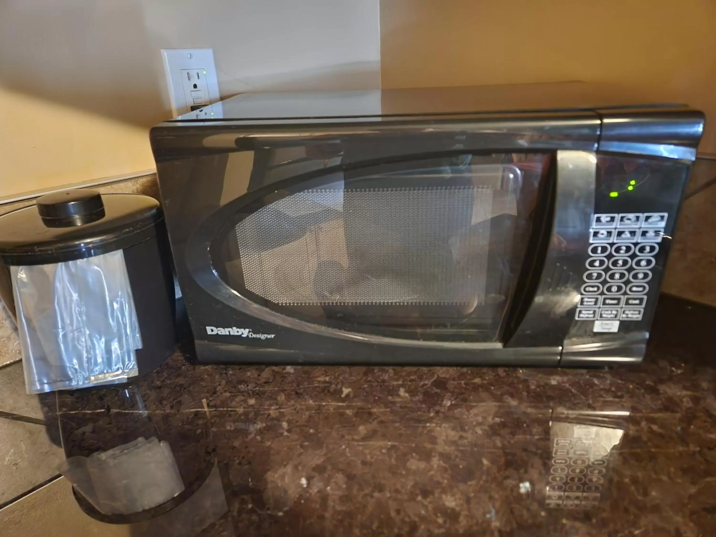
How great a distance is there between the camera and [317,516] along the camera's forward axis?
451 millimetres

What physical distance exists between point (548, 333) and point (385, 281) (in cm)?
20

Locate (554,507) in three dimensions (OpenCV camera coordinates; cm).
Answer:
(17, 21, 45)

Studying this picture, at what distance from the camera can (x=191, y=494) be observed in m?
0.49

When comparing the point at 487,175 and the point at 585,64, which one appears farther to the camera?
the point at 585,64

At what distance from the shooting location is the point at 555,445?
0.52 m

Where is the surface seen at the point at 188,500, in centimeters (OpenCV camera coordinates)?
(-16, 22, 48)

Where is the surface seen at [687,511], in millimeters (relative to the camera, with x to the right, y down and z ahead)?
(284, 209, 438)

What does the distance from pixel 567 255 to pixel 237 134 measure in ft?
1.21

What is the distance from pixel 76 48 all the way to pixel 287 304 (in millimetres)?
471

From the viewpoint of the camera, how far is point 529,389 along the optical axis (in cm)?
60

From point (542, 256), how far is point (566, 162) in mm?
103

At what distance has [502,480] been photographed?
1.57 ft

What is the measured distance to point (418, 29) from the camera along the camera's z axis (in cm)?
96

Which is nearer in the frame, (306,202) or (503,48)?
(306,202)

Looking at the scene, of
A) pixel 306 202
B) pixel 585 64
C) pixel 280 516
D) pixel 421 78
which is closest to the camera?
pixel 280 516

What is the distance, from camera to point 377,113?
0.56 metres

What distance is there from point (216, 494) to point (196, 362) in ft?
0.76

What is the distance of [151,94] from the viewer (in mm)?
784

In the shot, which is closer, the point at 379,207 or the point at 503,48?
the point at 379,207

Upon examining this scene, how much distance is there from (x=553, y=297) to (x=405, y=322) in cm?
17

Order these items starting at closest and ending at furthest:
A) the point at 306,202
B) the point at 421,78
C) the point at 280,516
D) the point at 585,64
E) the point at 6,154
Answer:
the point at 280,516
the point at 306,202
the point at 6,154
the point at 585,64
the point at 421,78

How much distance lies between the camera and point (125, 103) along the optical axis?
0.77 m
